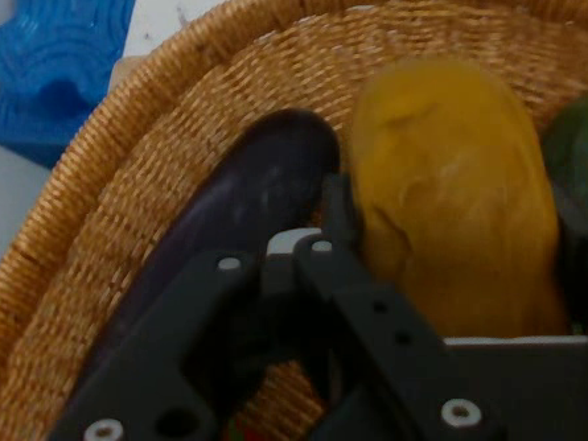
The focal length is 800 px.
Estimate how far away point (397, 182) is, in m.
0.167
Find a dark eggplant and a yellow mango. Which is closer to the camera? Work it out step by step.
Dark eggplant: at (246, 205), depth ≈ 28.4 cm
Yellow mango: at (456, 190), depth ≈ 16.2 cm
Compare the depths: 16.2 < 28.4
Closer to the camera: yellow mango
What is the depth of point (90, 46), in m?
0.462
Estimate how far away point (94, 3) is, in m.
0.473
